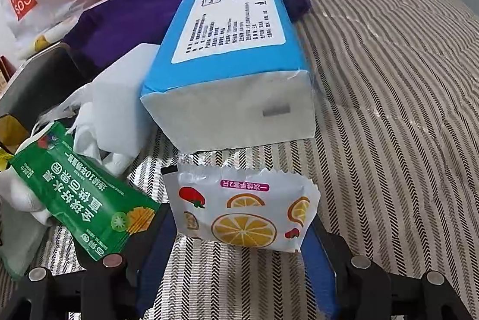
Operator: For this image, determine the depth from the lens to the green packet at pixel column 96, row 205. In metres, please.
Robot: Maybe 0.146 m.
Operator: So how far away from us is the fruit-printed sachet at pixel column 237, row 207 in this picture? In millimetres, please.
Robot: 100 mm, roughly.
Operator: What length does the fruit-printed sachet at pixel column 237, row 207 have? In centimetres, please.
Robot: It measures roughly 6.0 cm.
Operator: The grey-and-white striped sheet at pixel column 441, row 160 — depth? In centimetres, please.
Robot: Depth: 12.9 cm.
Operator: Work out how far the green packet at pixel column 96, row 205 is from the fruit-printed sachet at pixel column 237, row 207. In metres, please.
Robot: About 0.100 m, straight-line.
